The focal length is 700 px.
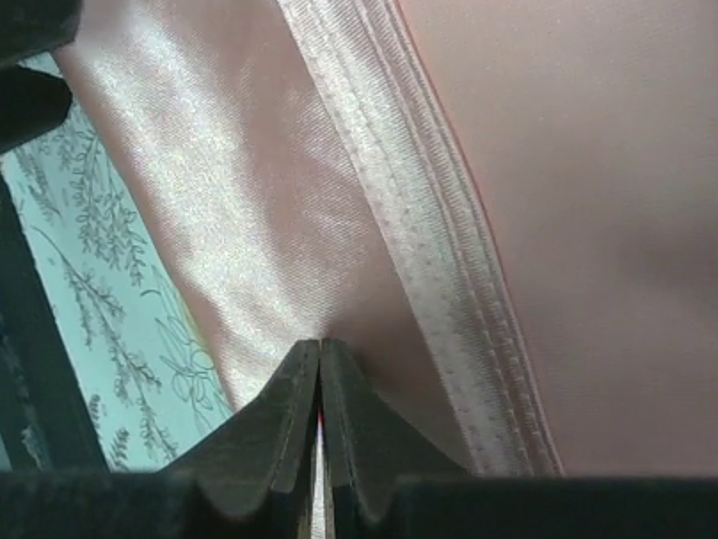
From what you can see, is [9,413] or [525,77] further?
[9,413]

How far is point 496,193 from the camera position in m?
0.114

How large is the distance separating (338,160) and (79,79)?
0.092 metres

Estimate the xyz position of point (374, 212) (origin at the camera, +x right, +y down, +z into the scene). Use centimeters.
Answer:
(0.3, -1.1, 13.1)

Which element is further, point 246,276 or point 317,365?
point 246,276

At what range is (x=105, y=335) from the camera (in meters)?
0.236

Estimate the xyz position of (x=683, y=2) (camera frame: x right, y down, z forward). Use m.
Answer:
(0.041, -0.034, 0.090)

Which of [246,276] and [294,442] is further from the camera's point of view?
[246,276]

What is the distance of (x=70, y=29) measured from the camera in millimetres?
131

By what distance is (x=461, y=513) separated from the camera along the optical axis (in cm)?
3.3

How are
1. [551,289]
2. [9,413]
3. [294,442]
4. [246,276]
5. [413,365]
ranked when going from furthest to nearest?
[9,413] → [246,276] → [413,365] → [551,289] → [294,442]

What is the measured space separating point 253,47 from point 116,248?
97mm

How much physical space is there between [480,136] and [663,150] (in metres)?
0.028

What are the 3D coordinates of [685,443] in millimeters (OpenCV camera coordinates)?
(48, 26, 105)

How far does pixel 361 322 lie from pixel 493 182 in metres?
0.042

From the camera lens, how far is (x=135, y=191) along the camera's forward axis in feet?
0.592

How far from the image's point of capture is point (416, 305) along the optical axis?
0.426 ft

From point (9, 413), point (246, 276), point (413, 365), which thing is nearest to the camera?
point (413, 365)

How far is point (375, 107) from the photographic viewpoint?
0.407ft

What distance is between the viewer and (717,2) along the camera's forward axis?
0.087m

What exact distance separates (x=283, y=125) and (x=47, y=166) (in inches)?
5.07

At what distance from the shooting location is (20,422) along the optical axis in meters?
0.327

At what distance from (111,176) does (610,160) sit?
0.151 metres
